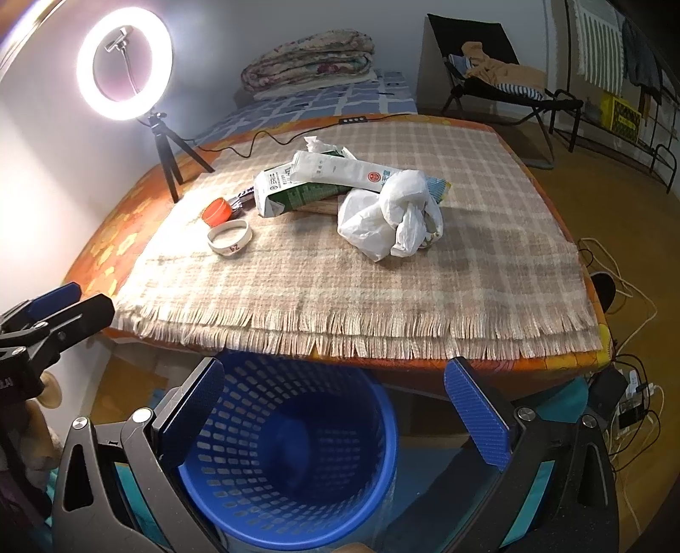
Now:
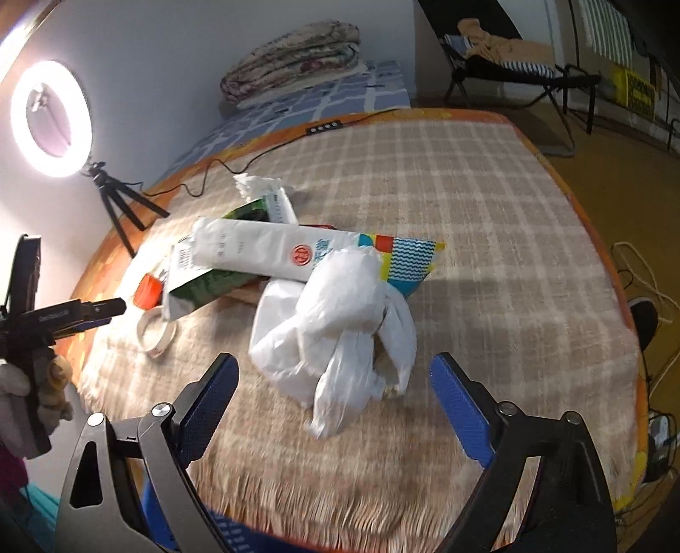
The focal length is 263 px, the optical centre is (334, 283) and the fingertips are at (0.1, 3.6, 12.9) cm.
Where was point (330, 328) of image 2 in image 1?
[404, 199]
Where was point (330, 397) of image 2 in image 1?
[407, 230]
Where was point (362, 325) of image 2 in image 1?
[418, 202]
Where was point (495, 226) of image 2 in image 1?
[479, 187]
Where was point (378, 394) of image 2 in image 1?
[428, 237]
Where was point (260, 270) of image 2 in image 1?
[347, 183]
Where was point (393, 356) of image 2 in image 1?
[434, 220]
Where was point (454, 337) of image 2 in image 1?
[459, 229]
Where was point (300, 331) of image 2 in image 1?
[384, 204]
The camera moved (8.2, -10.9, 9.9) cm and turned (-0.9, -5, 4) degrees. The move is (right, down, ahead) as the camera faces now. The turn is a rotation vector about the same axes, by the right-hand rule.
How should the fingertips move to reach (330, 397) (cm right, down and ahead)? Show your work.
Match in image 1: (407, 230)
Lens distortion: small
Corrected for the turn = (407, 230) rotated by (0.9, 5, -4) degrees = (428, 218)
Parallax in y = 218 - 397 = -179 px
Pixels from centre = 218 - 283 = -65 px
Depth = (focal length * move down - pixels from centre * move ahead) / parallax = (263 * (-10.9) - (-65) * 9.9) / (-179) = (-2866.7 - (-643.5)) / (-179) = -2223.2 / (-179) = 12.4 cm
Right of the camera ≈ -0.2 cm
Down from the camera ≈ 5.8 cm
Offset = (right, down, depth) - fingertips = (-0.2, 5.8, 12.4) - (0.1, 3.6, 12.9) = (-0.3, 2.2, -0.5) cm
Between the fingers? no
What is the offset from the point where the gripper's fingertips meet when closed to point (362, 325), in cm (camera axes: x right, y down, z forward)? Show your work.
Match in image 1: (418, 202)
Lens distortion: too large to triangulate
Estimated depth ≈ 12.5 cm
Right of the camera = (x - centre x) * depth / focal length = (362 - 334) * 12.5 / 263 = 1.3 cm
Down from the camera = (y - centre y) * depth / focal length = (325 - 283) * 12.5 / 263 = 2.0 cm
Offset = (right, down, depth) - fingertips = (1.3, 2.0, 12.5) - (0.1, 3.6, 12.9) = (1.2, -1.6, -0.4) cm
Between the fingers? maybe
